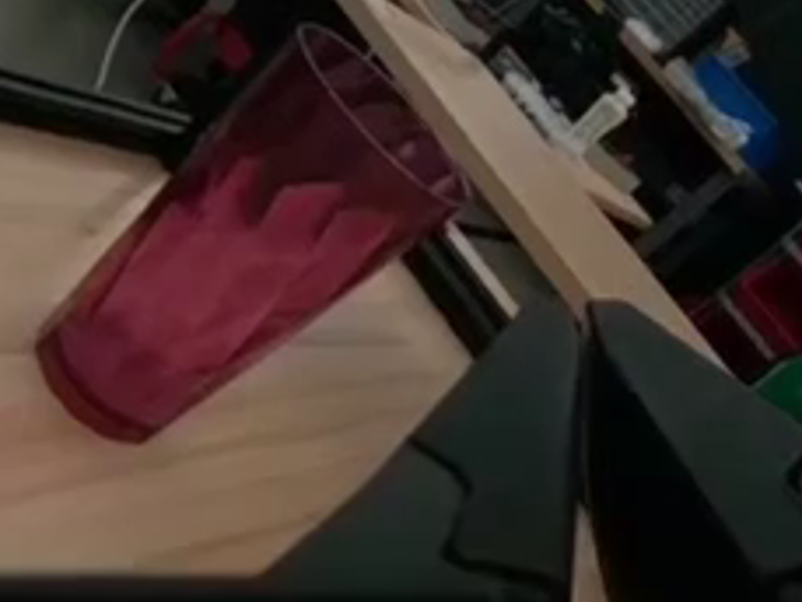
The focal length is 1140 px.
Would you mind estimating how wide the red tumbler is? [centimeters] Return JSON. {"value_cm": 7.1}
Measure the red tumbler for me, longest side. [centimeters] Return JSON. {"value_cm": 17.2}
